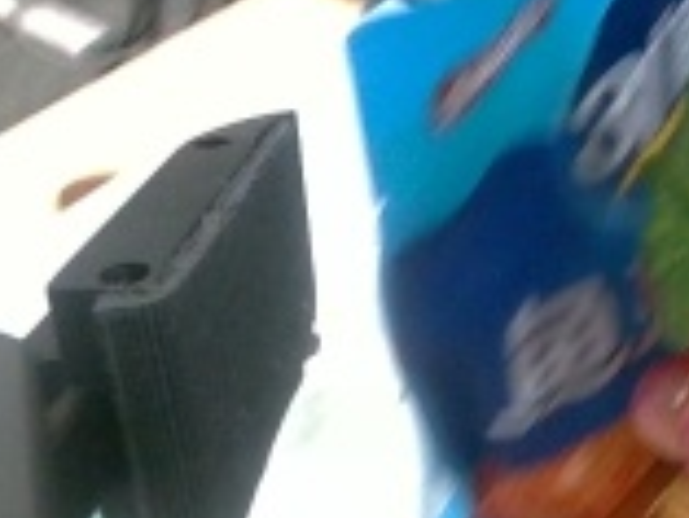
Relative to the camera, the surface at (x=388, y=195) sits at a depth of 17.6 cm.
The surface at (x=2, y=147) sits deeper in the scene than the surface at (x=147, y=384), by 50.5 cm.
Of the pair the surface at (x=164, y=467) and the surface at (x=634, y=85), the one farther out is the surface at (x=634, y=85).
The distance separating the surface at (x=6, y=410) and the surface at (x=388, y=195) is roughly 10.8 cm.
Seen from the camera, the surface at (x=6, y=410) lies at a depth of 7.6 cm.
The depth of the surface at (x=647, y=204) is 23.4 cm.
